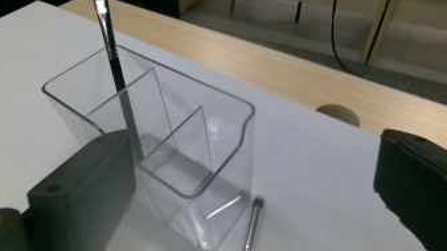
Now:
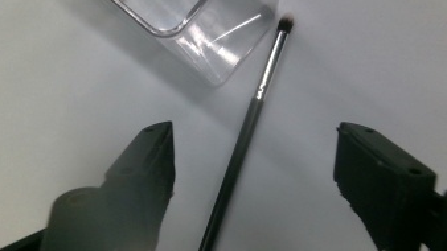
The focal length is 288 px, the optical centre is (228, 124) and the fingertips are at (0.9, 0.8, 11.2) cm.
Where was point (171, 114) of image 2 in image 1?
out of view
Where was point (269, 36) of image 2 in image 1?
[247, 212]
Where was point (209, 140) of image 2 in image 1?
out of view
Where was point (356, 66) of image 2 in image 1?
[315, 229]
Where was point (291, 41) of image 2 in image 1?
[264, 214]
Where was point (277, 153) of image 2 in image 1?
out of view
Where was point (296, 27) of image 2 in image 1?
[266, 203]
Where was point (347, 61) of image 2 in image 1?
[307, 225]
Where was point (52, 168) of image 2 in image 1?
out of view
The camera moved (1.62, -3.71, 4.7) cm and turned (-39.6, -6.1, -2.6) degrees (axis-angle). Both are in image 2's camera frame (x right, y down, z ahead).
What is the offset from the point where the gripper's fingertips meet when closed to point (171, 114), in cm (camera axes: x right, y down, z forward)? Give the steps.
Same point in image 1: out of view, so can't triangulate
Estimated depth ≈ 17.1 cm
Right of the camera = (x − centre x) × depth ÷ focal length = (171 − 228) × 17.1 ÷ 288 = -3.4 cm
Down from the camera = (y − centre y) × depth ÷ focal length = (114 − 124) × 17.1 ÷ 288 = -0.6 cm
Offset = (right, down, depth) − fingertips = (-3.4, -0.6, 17.1) − (0.9, 0.8, 11.2) = (-4.3, -1.4, 5.9) cm
Would closing now pinch that exact spot? no
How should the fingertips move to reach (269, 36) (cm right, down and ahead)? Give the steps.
Same point in image 1: (247, 212)
Lens distortion: small
Corrected for the turn = (247, 212) rotated by (39.6, 6.1, 2.6) degrees = (281, 5)
Parallax in y = 5 − 36 = -31 px
Pixels from centre = 5 − 124 = -119 px
Depth = (focal length × move down − pixels from centre × move ahead) ÷ parallax = (288 × (-3.71) − (-119) × 4.7) ÷ (-31) = (-1068.48 − (-559.3)) ÷ (-31) = -509.18 ÷ (-31) = 16.4 cm
Right of the camera = (x − centre x) × depth ÷ focal length = (269 − 228) × 16.4 ÷ 288 = 2.3 cm
Down from the camera = (y − centre y) × depth ÷ focal length = (36 − 124) × 16.4 ÷ 288 = -5.0 cm
Offset = (right, down, depth) − fingertips = (2.3, -5.0, 16.4) − (0.9, 0.8, 11.2) = (1.4, -5.8, 5.2) cm
Would closing now pinch that exact spot? no
